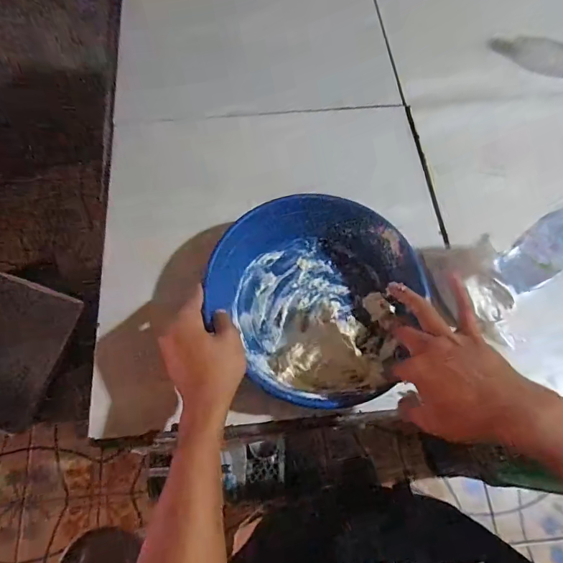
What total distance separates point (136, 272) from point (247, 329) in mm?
319

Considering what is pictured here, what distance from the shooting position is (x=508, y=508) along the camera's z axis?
1334 millimetres

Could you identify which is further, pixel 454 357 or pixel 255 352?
pixel 255 352

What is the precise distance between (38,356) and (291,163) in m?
1.20

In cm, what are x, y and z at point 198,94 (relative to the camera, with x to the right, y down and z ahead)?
(-16.2, -36.5, 78.8)

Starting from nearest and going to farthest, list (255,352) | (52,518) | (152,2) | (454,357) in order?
(454,357)
(255,352)
(152,2)
(52,518)

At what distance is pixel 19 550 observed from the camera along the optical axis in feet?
4.25

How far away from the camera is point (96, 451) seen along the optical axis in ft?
4.54

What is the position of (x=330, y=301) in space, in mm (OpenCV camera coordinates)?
(67, 27, 547)

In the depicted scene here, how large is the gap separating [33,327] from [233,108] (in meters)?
1.11

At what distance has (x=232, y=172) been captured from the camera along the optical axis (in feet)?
2.68

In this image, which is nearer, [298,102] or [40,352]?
[298,102]

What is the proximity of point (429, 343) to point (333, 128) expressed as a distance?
20.28 inches

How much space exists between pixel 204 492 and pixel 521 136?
842 millimetres

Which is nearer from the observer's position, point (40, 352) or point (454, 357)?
point (454, 357)

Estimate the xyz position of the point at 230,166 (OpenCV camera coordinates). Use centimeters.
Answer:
(-10.2, -23.1, 81.4)

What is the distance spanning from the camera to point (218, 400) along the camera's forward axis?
1.336 ft

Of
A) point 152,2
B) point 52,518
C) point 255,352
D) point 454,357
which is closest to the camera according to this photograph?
point 454,357

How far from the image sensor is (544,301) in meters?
0.55

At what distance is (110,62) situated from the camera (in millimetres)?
731

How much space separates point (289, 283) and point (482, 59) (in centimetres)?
65.4

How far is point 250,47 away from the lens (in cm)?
78.1

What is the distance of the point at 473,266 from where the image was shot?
1.743 ft
